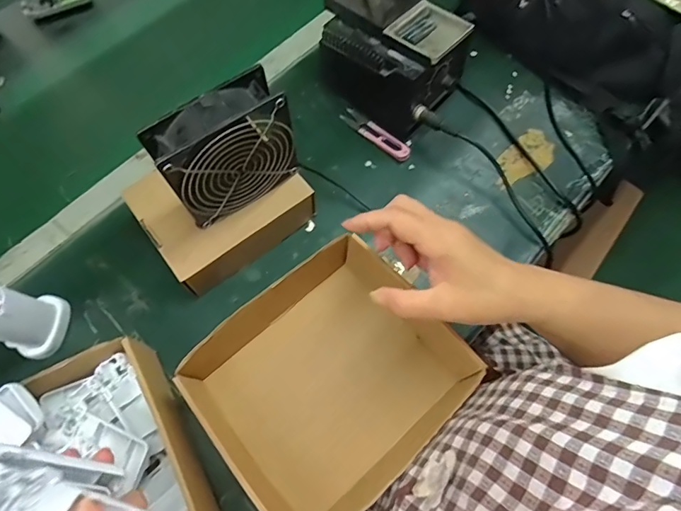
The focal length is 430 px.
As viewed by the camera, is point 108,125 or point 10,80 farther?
point 108,125

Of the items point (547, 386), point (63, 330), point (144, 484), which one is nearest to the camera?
point (547, 386)

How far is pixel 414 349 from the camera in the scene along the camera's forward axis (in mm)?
441

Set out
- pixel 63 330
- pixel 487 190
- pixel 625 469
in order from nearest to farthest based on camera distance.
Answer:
pixel 625 469 → pixel 63 330 → pixel 487 190

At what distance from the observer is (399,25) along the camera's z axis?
0.458 m

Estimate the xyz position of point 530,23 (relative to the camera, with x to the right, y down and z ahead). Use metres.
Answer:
(0.243, -0.300, 0.563)

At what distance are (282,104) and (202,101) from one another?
0.212 ft

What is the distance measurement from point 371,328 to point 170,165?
0.253 metres

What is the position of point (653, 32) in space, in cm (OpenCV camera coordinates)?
(38.1, -27.2, 54.2)

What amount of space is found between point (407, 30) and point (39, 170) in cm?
63.5

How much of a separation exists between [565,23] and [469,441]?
52.6 cm

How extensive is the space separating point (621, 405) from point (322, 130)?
1.370 ft

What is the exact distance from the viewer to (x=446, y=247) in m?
0.324

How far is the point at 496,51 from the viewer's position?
0.593 metres

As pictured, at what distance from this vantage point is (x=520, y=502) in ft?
0.819

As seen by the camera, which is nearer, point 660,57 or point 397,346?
point 397,346

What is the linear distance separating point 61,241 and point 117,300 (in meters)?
0.101

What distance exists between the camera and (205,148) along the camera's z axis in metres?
0.341

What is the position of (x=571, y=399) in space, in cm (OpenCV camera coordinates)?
(14.6, 9.1, 27.9)

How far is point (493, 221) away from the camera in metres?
0.504

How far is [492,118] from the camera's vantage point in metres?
0.549

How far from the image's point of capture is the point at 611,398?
265 mm

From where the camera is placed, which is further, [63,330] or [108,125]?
[108,125]
